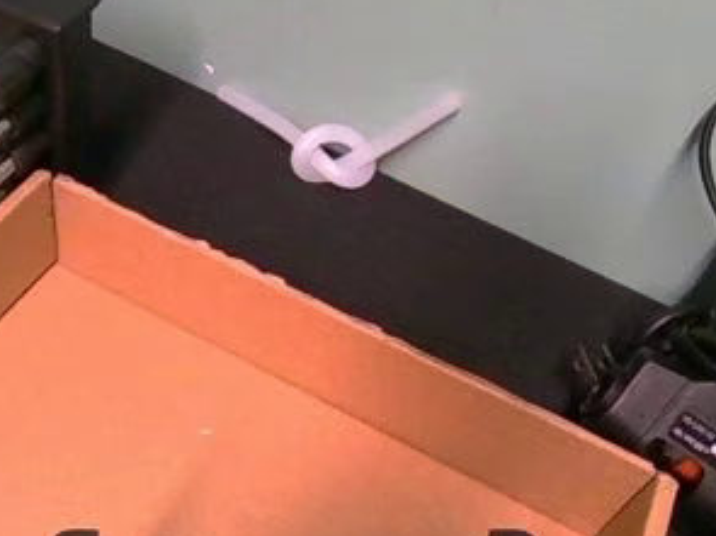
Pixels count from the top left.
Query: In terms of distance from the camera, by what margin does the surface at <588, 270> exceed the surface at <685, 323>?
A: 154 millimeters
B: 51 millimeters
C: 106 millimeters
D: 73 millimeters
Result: D
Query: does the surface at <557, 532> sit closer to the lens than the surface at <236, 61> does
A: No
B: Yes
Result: B
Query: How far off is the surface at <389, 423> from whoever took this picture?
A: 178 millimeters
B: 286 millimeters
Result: B
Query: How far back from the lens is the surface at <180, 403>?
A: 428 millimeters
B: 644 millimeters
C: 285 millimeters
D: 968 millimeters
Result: C
